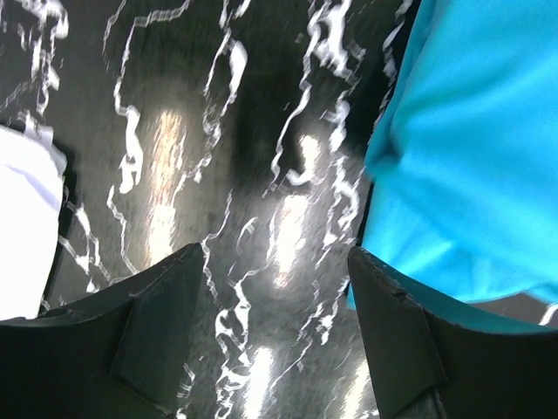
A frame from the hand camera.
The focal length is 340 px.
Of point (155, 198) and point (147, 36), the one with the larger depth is point (155, 198).
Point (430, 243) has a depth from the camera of 23.6 cm.
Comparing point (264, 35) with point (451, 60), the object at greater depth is point (264, 35).
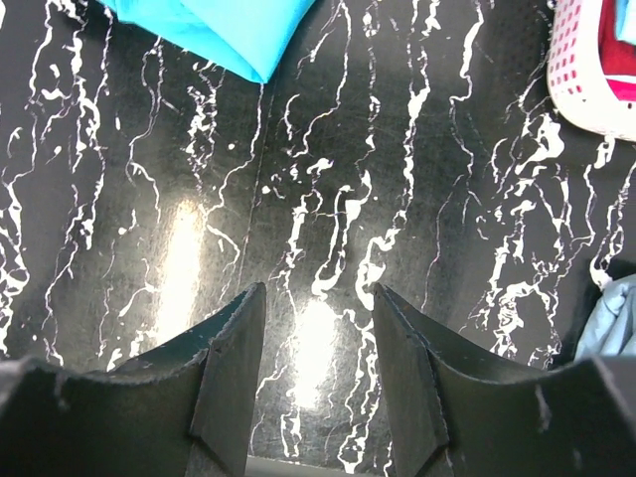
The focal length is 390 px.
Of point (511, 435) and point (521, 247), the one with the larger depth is point (521, 247).
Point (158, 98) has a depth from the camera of 34.0 cm.
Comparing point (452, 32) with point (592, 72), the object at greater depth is point (452, 32).
